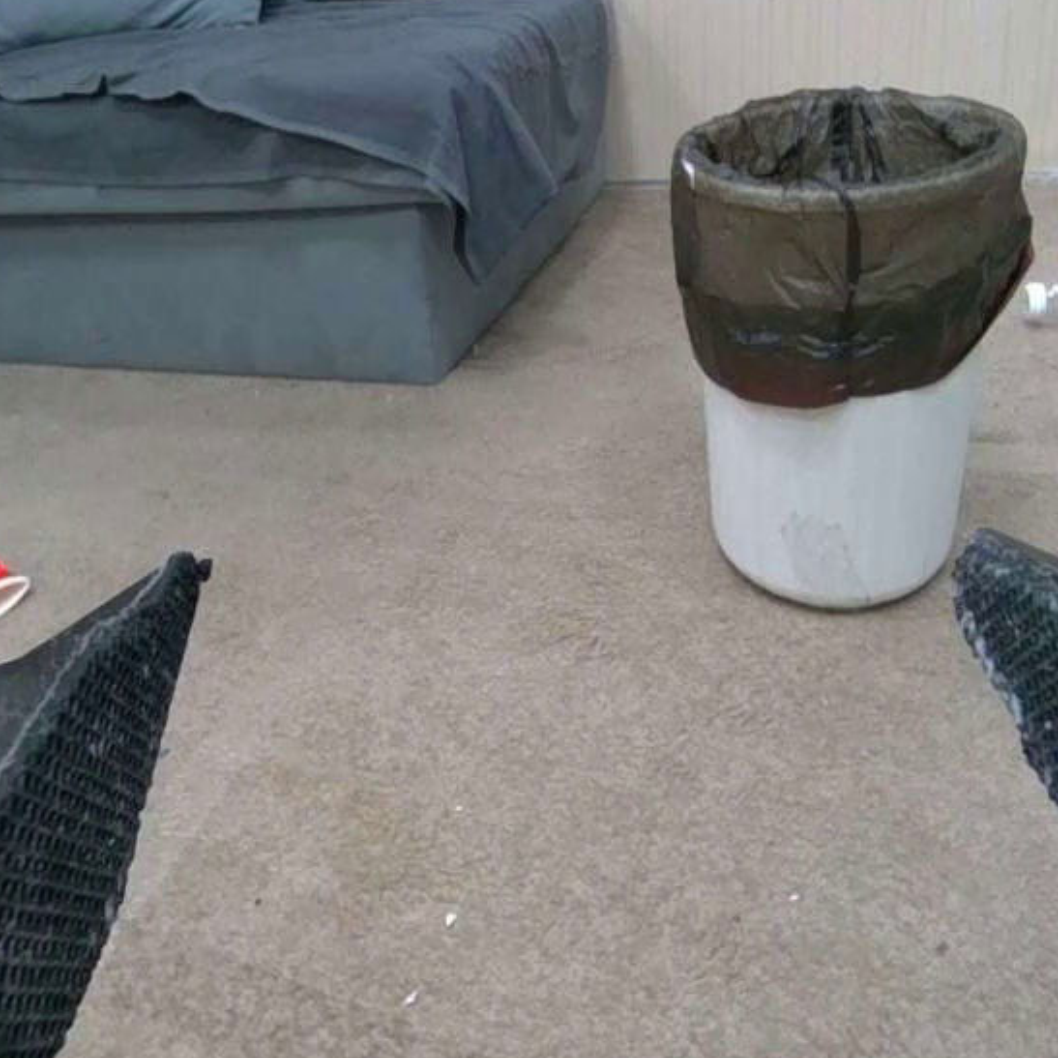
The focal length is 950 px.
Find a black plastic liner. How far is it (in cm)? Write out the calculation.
Position in the image: (848, 225)
Edge pixels: (676, 258), (1029, 234)
Apparent size = sqrt((1029 - 676)^2 + (258 - 234)^2) = 354 px
Physical size: about 25.3 cm
Depth = focal length * physical size / apparent size = 950 * 25.3 / 354 = 67.9 cm
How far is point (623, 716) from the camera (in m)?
0.68
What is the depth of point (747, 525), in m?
0.77
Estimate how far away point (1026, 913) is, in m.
0.51
